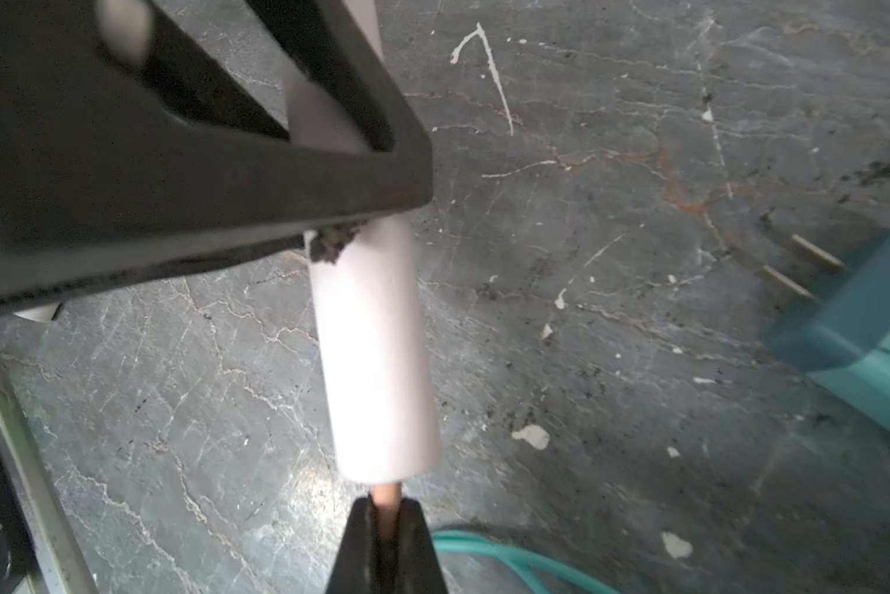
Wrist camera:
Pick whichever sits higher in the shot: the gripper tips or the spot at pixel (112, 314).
The spot at pixel (112, 314).

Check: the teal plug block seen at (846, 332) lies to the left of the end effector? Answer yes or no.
No.

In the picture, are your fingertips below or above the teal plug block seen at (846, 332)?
Below.

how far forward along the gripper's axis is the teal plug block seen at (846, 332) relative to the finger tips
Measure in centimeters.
3.2 centimeters.

